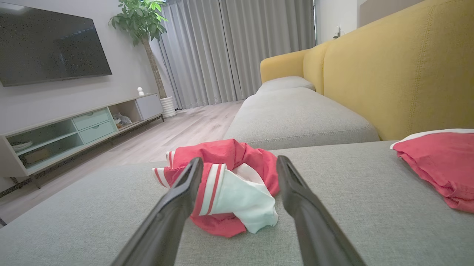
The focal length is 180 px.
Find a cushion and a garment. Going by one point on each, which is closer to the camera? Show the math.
Cushion: pixel (287, 118), depth ≈ 73.3 cm
Garment: pixel (234, 207), depth ≈ 21.5 cm
Compare the depths: 21.5 < 73.3
Closer: garment
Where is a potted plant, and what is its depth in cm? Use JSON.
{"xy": [139, 19], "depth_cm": 268.1}
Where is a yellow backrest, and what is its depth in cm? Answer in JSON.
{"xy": [395, 71], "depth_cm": 52.0}
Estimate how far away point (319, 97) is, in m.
1.031
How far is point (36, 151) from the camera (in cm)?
166.5
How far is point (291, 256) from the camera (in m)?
0.199
